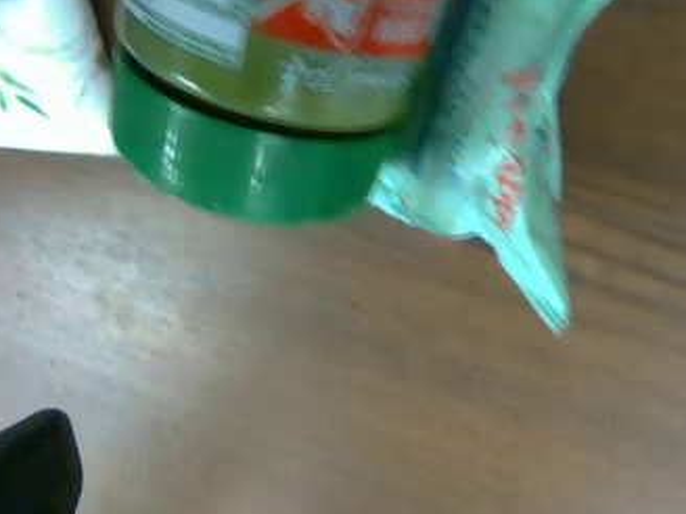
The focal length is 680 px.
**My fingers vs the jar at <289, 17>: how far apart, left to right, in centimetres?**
2.2 centimeters to the left

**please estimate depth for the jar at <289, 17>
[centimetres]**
12.3 centimeters

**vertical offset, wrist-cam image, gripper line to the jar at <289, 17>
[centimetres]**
5.1 centimeters up

